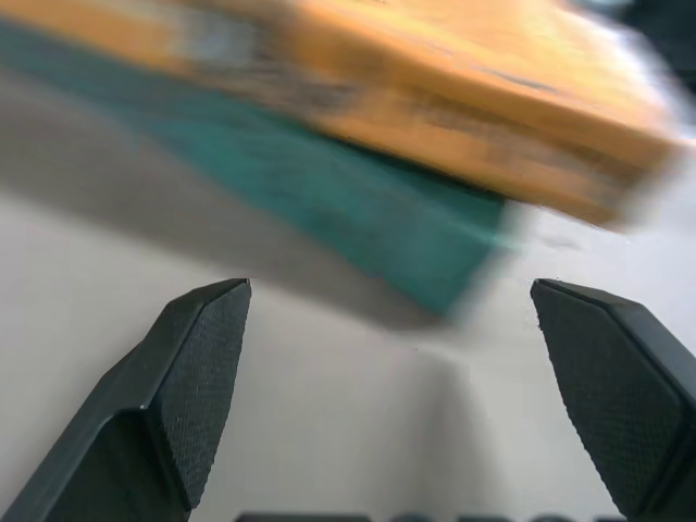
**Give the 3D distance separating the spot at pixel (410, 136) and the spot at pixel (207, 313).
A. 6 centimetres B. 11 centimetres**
A

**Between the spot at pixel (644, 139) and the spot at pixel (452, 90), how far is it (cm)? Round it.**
4 centimetres

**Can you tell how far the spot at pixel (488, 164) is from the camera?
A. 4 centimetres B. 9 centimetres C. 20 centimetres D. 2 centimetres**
B

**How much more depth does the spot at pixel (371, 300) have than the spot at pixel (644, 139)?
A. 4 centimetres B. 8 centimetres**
A

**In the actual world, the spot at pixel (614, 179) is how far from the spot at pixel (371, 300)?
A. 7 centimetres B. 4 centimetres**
A

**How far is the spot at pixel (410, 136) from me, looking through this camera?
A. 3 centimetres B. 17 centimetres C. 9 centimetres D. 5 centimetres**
C

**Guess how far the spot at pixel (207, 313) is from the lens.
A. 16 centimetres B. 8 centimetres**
B

